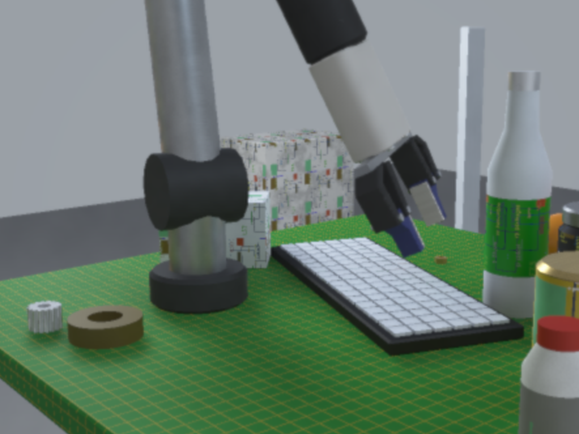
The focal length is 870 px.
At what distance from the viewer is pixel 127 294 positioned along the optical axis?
92.1 cm

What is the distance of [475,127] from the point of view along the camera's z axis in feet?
9.511

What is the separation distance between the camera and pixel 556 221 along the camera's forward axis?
980 mm

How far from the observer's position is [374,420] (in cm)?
61.4

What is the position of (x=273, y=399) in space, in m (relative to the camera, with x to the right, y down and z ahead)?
(-0.012, 0.137, 0.652)

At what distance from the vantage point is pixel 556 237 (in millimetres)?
971

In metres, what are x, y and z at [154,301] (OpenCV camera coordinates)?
(-0.134, 0.084, 0.869)

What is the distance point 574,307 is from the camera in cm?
57.7

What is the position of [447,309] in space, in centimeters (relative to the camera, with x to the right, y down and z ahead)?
(14.8, 8.6, 81.0)

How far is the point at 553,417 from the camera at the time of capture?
0.516m

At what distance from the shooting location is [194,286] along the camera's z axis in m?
0.844

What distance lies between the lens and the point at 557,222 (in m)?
0.978
